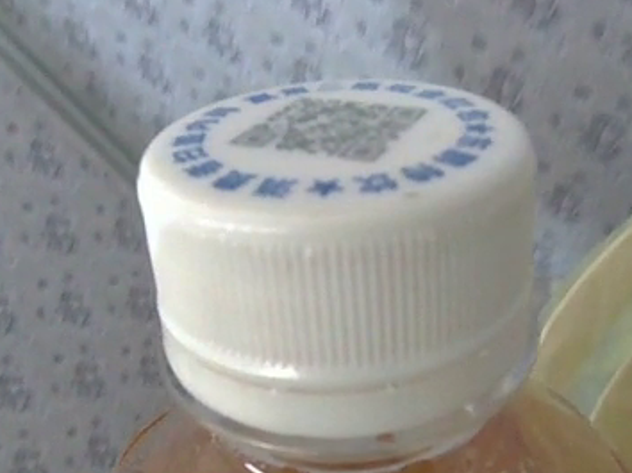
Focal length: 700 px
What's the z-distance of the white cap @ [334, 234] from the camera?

6.0 centimetres

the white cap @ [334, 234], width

3.8 centimetres

